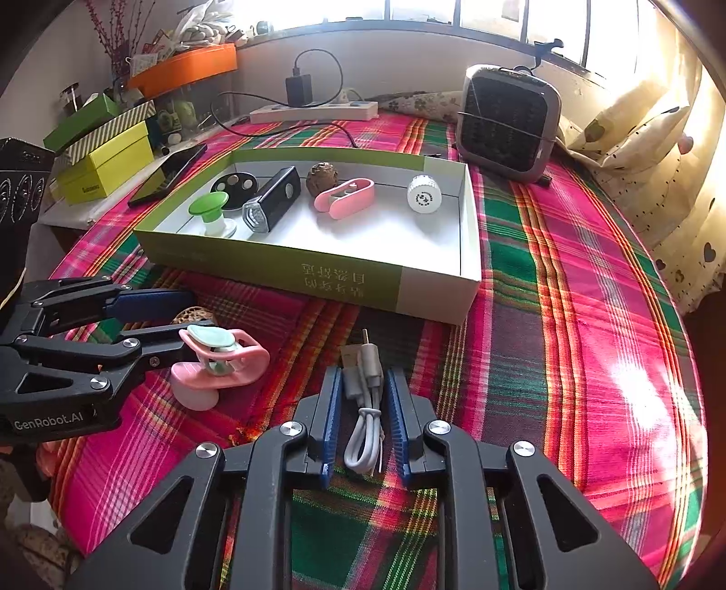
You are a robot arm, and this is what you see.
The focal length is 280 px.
Question: To place the small heater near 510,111 at the horizontal centre of the image, should we move it left or right?
Answer: left

Question: Seen from the wrist camera, is moving the power strip toward the small heater a move to the right or to the left?
Answer: right

Question: Up or down in the image: which way must the power strip move to reach the plaid cloth near 571,353?
Answer: down

Question: Compared with the pink clip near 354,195, is the plaid cloth near 571,353 further right or left in the photo?
Answer: right

